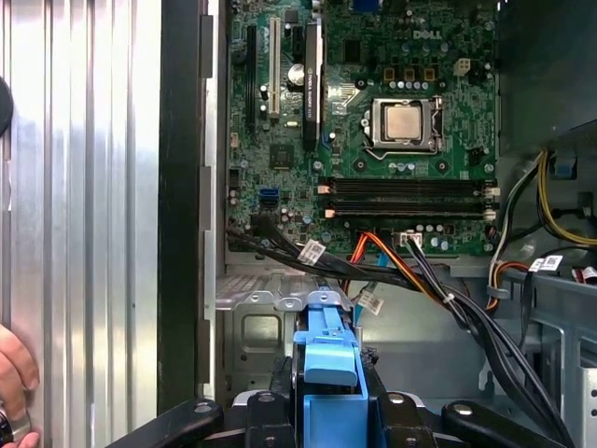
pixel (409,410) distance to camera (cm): 10.4
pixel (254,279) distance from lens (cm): 30.5
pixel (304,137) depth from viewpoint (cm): 27.4
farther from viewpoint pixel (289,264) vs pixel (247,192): pixel (247,192)
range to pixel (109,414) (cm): 35.1
